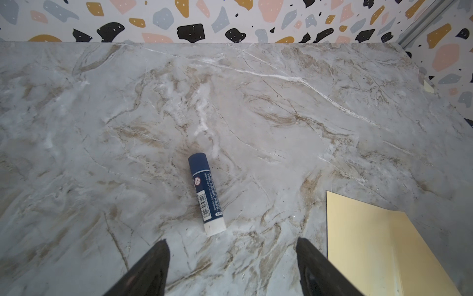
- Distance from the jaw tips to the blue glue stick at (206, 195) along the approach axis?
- 0.100 metres
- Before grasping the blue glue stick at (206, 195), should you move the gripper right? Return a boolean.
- False
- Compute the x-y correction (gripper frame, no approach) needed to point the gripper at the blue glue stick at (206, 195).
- 0.031 metres left, 0.043 metres down
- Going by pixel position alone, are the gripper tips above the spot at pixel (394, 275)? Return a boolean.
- True
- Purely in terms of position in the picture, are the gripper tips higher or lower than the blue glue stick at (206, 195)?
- Lower
